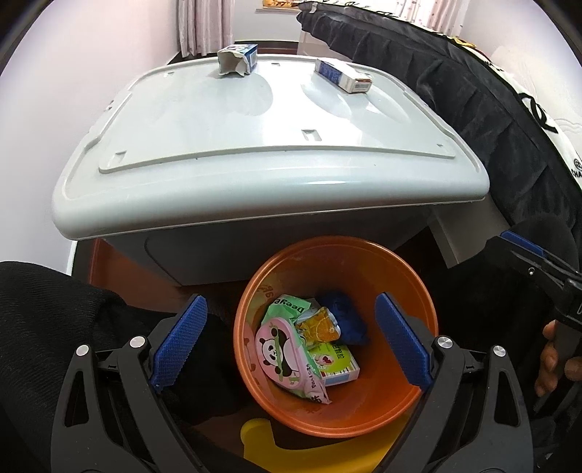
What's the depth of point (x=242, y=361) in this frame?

18.4 centimeters.

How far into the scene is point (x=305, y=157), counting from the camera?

Estimated at 21.3 centimeters.

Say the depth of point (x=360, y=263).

Depth: 29.9 centimeters.

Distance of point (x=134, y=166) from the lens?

18.4 centimeters.

